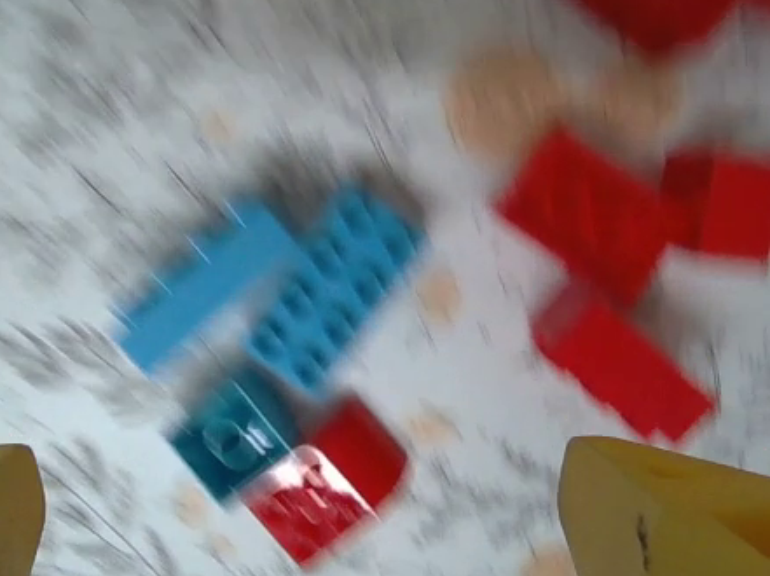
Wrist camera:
If the smooth-sided blue brick at column 243, row 430 and the studded blue brick at column 360, row 248 are sorted by x with reverse=True, which ends up last, the smooth-sided blue brick at column 243, row 430 or the studded blue brick at column 360, row 248?
(A) the smooth-sided blue brick
(B) the studded blue brick
Answer:
(A) the smooth-sided blue brick
With the camera turned upside down around its lens axis, which side of the smooth-sided blue brick at column 243, row 430 would the studded blue brick at column 360, row 248 be on, right or left?
(A) left
(B) right
Answer:
(A) left
